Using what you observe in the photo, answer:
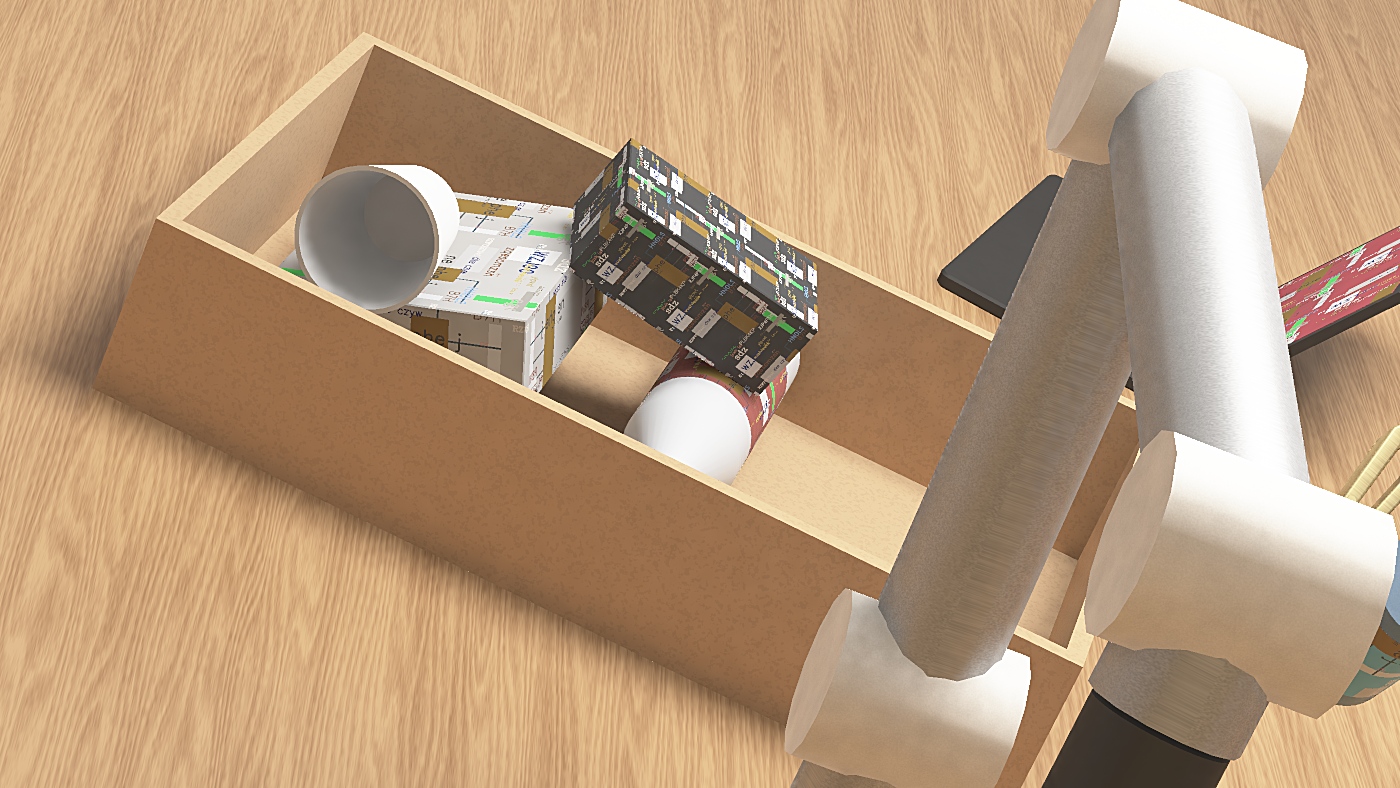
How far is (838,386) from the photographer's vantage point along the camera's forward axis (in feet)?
9.055

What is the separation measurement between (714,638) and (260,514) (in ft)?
0.905

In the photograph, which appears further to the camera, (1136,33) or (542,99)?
(542,99)

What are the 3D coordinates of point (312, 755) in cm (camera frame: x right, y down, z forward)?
(-20.8, 19.4, 219.6)

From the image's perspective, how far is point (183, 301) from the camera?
2414 millimetres

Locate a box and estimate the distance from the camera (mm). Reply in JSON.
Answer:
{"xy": [694, 267], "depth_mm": 2569}

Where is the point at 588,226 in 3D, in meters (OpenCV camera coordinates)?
(-0.070, -0.106, 2.586)

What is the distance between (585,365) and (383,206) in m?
0.238

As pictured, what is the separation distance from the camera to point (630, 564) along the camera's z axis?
2.407 m

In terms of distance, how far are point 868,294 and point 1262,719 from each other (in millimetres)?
382

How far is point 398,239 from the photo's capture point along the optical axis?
8.371ft

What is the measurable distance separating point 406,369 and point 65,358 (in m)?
0.222

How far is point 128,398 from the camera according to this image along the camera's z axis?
244.5 cm

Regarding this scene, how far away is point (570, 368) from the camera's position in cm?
271.6

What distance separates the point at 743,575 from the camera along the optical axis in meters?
2.393

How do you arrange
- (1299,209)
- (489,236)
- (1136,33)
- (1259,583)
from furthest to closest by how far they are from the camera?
(1299,209) → (489,236) → (1136,33) → (1259,583)

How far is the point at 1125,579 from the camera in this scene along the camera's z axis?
171.0cm

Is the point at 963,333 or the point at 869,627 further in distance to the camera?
the point at 963,333
